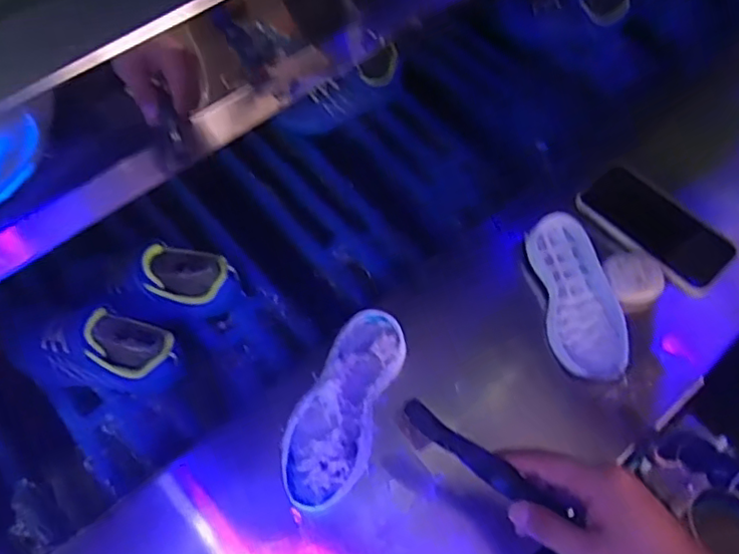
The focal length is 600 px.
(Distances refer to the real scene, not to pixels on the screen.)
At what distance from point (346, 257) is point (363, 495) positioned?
24.3 centimetres

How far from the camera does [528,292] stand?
60.1 cm

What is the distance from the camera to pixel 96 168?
691 mm

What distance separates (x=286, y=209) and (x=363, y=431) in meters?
0.301

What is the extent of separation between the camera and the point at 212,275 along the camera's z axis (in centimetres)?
56.0

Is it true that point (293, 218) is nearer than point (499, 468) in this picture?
No

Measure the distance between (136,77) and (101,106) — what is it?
148 mm

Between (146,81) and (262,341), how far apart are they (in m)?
0.276

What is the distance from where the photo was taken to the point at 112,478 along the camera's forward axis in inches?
21.17

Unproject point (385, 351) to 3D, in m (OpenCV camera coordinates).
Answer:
(0.013, 0.065, 0.521)

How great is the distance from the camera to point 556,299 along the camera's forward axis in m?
0.569

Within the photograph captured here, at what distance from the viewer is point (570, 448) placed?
0.548 metres

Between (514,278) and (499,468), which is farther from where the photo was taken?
(514,278)

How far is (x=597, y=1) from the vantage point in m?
0.783

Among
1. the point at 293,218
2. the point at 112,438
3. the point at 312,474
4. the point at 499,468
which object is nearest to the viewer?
the point at 499,468

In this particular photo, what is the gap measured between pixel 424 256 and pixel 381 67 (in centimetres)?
23.6

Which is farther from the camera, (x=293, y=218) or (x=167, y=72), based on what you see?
(x=293, y=218)

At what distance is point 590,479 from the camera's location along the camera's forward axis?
388 mm

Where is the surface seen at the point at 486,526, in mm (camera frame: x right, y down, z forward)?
(104, 223, 539)

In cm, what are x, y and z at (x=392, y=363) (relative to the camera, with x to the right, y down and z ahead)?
(2.0, 7.6, 52.5)

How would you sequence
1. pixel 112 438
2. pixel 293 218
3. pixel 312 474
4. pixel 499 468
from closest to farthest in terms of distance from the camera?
pixel 499 468 → pixel 312 474 → pixel 112 438 → pixel 293 218

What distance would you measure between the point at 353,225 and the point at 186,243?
0.606 feet

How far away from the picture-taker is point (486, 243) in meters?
0.628
